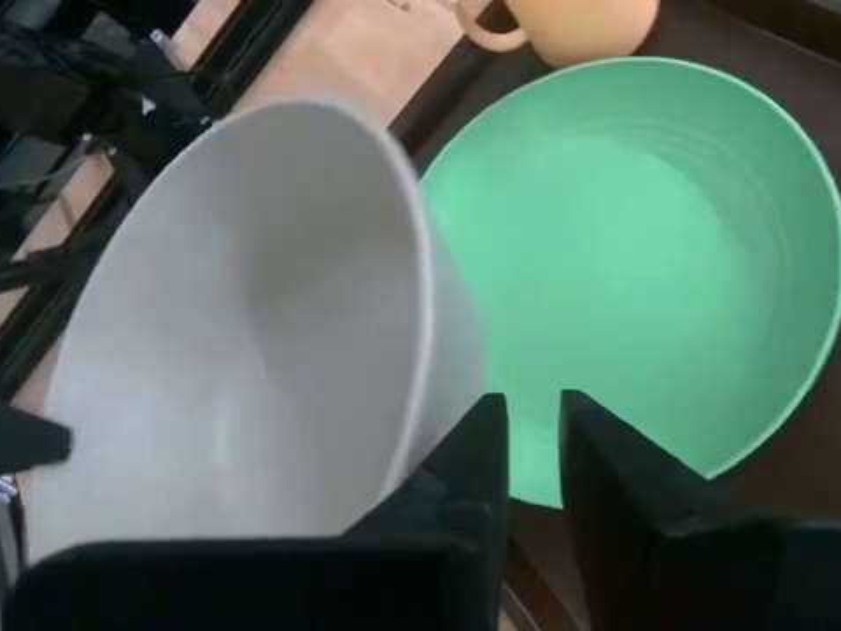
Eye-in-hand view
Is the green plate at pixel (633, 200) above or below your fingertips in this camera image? The green plate at pixel (633, 200) appears above the fingertips in the camera image.
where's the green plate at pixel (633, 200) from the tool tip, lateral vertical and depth Should be 0.082 meters right, 0.002 meters up and 0.240 meters forward.
